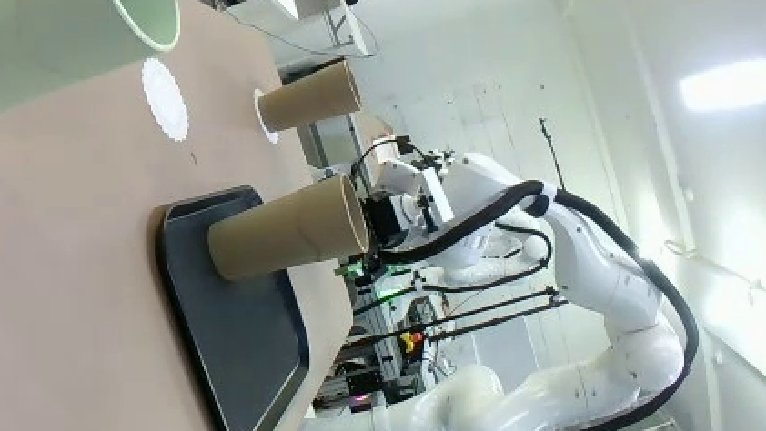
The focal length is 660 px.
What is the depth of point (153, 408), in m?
0.515
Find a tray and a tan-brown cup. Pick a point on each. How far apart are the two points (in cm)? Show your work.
Tray: at (242, 328), depth: about 77.5 cm
Tan-brown cup: at (315, 224), depth: about 64.8 cm
Offset across the image: about 14.1 cm
Depth offset = 77.5 - 64.8 = 12.7 cm
Distance = sqrt(offset across the image^2 + depth offset^2) = sqrt(14.1^2 + 12.7^2) = 19.0 cm
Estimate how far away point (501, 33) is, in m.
4.876
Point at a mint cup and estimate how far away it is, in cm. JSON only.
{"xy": [77, 6], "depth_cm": 25.8}
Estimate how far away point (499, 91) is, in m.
4.936
